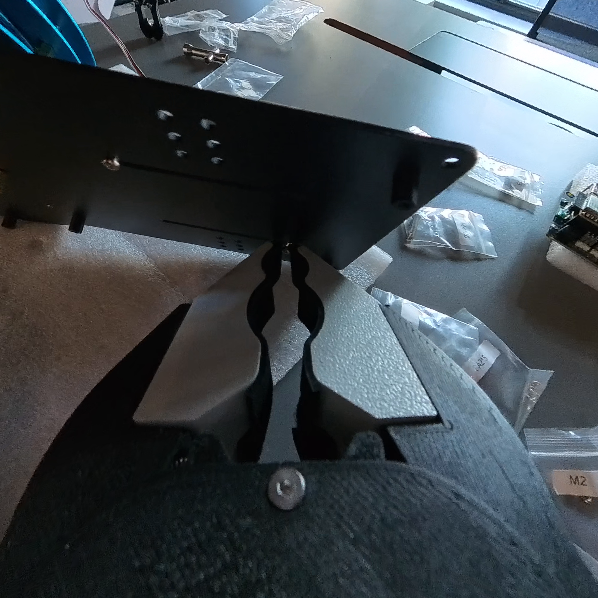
range offset point (275,418) behind point (354,350): 72 millimetres
depth to point (231,205): 112 millimetres
more distant of point (98,81) / point (393,260): point (393,260)
point (471,229) distance from lens: 220 millimetres
depth of point (316,200): 98 millimetres
